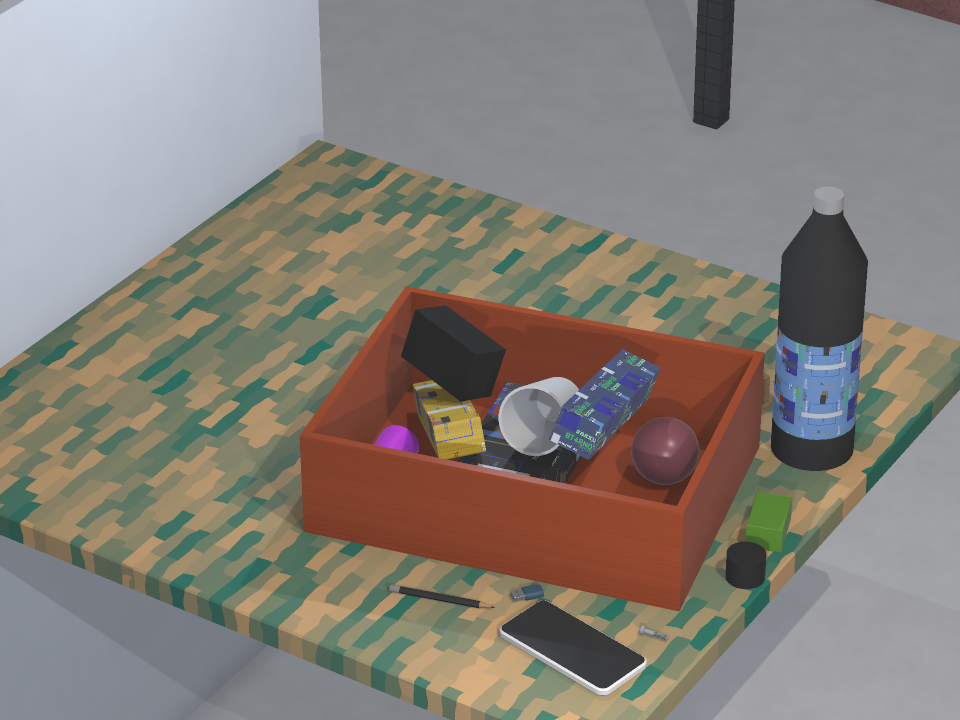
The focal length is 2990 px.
Q: Estimate the distance that separates the phone at pixel (573, 647) and the cylinder at pixel (745, 565). A rough figure will do.
A: 0.2 metres
Q: Compute the norm of the vector from the surface at (504, 639) to the surface at (435, 464). A rough figure will do.
A: 0.2 metres
Q: How far from the camera would you say the bottle at pixel (819, 340) is? A rough figure will do.
A: 3.1 metres
Q: Can you tell how far the phone at pixel (573, 647) is from the camera? A rough figure will do.
A: 2.9 metres
Q: Please tell me the depth of the cylinder at pixel (745, 565) as seen from the camera. A rough figure will do.
A: 3.0 metres
Q: Between the bottle at pixel (819, 340) and the surface at (774, 264), what's the distance? A rough figure will do.
A: 1.8 metres
Q: What depth would a depth sensor at the camera report for the surface at (774, 264)? A rough figure will do.
A: 4.8 metres
